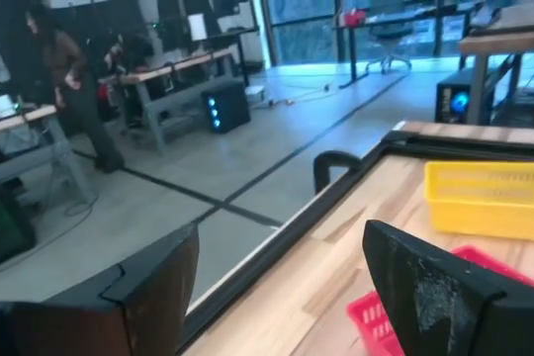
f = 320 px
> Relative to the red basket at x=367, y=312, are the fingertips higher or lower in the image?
In the image, the fingertips appear higher than the red basket at x=367, y=312.
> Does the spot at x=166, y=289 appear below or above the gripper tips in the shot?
In the shot, the spot at x=166, y=289 is below the gripper tips.
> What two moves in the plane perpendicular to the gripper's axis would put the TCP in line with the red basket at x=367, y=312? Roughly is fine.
Go 9 centimeters to the right and 16 centimeters down.
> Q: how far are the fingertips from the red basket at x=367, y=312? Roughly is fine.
That's about 23 centimeters.
